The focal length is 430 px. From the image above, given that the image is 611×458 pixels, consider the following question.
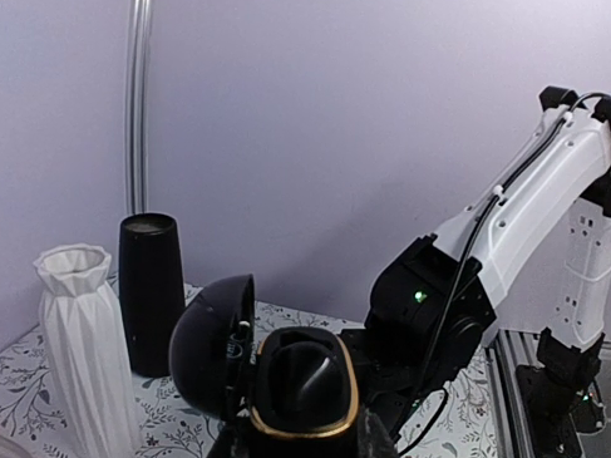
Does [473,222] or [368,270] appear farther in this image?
[368,270]

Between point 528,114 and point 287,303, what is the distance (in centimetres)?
54.7

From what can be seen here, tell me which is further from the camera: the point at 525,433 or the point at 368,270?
the point at 368,270

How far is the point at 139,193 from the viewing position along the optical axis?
809mm

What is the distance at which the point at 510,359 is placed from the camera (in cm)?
63.8

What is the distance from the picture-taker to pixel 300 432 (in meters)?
0.08

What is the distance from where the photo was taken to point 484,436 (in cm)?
48.0

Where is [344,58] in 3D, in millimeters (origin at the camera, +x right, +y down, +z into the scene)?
(63, -273, 647)

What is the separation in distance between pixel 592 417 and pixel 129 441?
0.62 metres

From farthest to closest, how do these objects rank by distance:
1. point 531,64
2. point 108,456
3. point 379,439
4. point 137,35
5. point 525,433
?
1. point 137,35
2. point 531,64
3. point 525,433
4. point 108,456
5. point 379,439

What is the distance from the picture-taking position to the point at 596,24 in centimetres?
52.1

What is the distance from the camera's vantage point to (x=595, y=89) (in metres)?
0.56

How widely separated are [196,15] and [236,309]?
28.69 inches

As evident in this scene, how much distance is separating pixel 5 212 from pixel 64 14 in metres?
0.31

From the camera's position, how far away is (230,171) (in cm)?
75.8

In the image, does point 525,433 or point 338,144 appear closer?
point 525,433

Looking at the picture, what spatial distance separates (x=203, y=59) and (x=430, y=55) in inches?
15.35

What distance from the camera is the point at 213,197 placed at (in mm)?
783

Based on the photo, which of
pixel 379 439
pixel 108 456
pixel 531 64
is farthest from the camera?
pixel 531 64

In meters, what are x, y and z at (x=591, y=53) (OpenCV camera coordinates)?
(0.460, -0.277, 0.540)

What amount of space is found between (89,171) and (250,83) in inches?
12.65

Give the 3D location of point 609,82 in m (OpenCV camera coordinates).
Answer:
(0.494, -0.234, 0.546)

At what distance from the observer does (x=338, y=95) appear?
0.67 m
